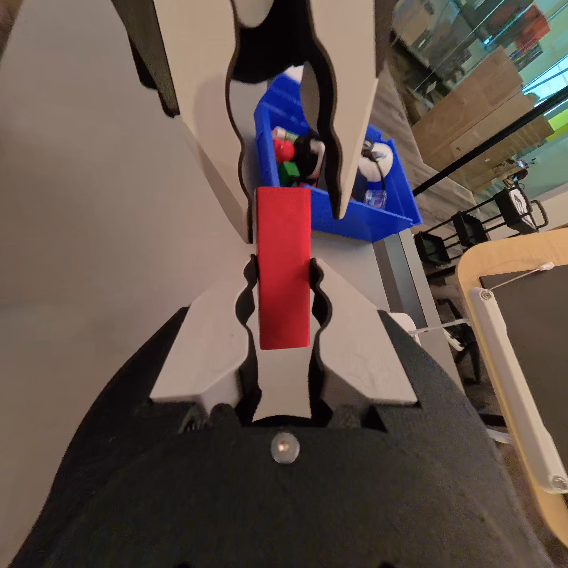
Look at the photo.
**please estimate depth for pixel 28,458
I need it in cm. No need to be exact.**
18 centimetres

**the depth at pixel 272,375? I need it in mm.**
306 millimetres

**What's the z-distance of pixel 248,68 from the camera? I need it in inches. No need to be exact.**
5 inches

